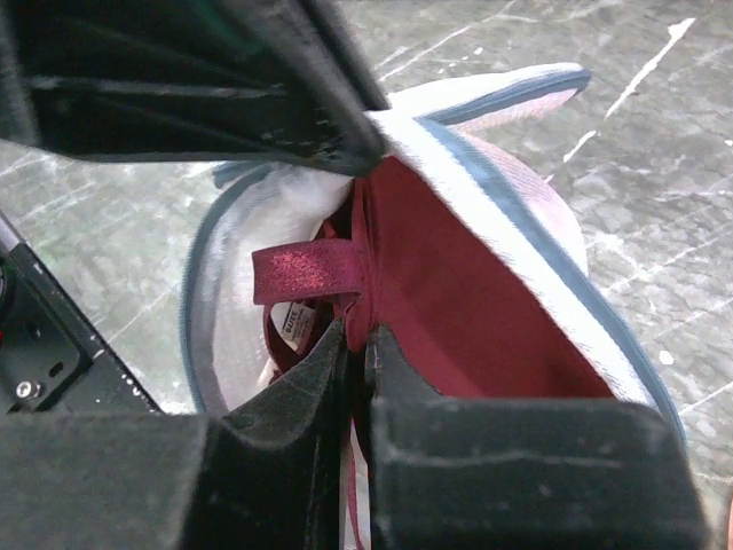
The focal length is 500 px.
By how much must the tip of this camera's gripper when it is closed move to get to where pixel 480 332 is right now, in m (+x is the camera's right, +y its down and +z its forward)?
(0.035, 0.000, 0.001)

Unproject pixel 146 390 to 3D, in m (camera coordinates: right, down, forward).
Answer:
(-0.139, 0.073, 0.317)

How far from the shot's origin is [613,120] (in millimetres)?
317

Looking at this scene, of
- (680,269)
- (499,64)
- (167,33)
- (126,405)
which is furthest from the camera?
(499,64)

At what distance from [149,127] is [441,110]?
0.075 metres

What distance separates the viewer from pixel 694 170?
0.297 m

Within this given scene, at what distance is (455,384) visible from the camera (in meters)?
0.152

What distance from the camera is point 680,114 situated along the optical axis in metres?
0.310

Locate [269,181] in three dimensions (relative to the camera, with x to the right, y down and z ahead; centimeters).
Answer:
(-2.9, -2.8, 15.2)

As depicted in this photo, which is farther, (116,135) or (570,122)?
(570,122)

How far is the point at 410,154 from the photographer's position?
126mm

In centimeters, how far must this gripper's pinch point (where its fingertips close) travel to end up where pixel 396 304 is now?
1.3

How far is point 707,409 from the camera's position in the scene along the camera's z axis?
0.840 ft

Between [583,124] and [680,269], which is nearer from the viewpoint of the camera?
[680,269]

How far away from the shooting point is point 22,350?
13.05 inches

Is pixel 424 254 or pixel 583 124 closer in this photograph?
pixel 424 254

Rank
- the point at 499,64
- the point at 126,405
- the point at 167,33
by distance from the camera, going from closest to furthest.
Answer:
the point at 167,33
the point at 126,405
the point at 499,64

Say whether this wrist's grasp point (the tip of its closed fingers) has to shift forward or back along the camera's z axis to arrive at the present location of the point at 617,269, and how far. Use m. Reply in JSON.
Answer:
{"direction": "forward", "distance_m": 0.138}

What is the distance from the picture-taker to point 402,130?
0.126 meters

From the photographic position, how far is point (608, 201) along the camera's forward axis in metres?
0.301

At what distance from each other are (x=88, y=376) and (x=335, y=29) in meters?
0.301

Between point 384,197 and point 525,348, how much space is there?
0.206 ft

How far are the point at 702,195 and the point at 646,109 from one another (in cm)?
6.8

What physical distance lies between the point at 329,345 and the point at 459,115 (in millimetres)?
73

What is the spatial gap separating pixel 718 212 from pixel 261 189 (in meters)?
0.277

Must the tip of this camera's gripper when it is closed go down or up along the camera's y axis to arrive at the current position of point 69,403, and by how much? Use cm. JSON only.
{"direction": "down", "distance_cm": 6.4}

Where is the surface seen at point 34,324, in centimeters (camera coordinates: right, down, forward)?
(-22.1, 3.3, 33.6)
